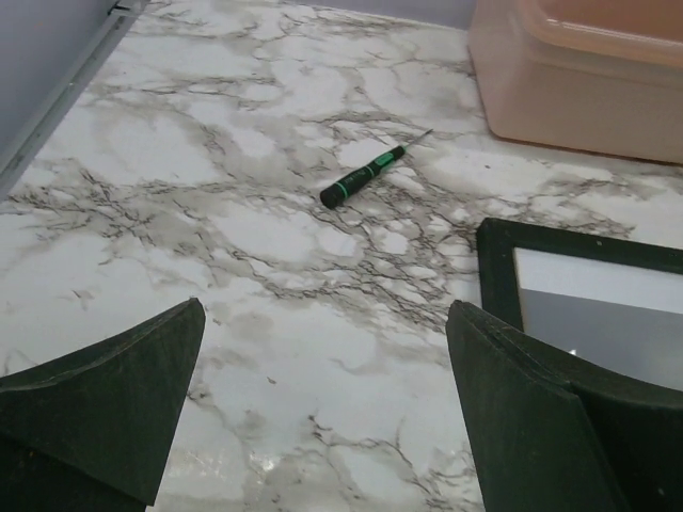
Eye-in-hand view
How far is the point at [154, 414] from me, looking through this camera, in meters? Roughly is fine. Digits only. 0.11
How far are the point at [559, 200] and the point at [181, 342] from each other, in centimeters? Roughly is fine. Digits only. 36
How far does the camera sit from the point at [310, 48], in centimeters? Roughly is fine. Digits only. 46
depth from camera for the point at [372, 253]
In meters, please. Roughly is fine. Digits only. 0.32
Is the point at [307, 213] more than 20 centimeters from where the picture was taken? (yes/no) Yes
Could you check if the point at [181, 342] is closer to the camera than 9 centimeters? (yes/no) No
